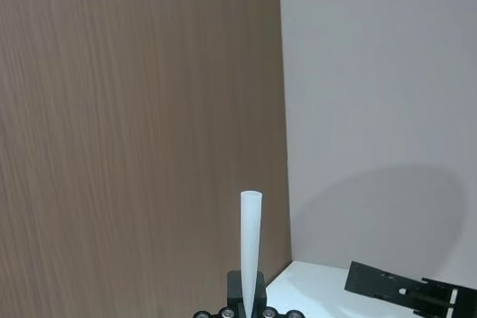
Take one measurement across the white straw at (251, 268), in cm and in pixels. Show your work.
Actual span: about 5.5 cm
Edges: (251, 191), (251, 315)
Apparent span = 315 - 191 = 124 px
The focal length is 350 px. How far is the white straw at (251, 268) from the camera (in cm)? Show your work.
Distance = focal length * actual span / apparent span = 350 * 5.5 / 124 = 15.5 cm
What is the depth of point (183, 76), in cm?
46.8
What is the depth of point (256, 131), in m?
0.645
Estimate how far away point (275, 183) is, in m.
0.730
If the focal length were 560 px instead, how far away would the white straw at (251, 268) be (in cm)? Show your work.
Distance = focal length * actual span / apparent span = 560 * 5.5 / 124 = 24.8 cm
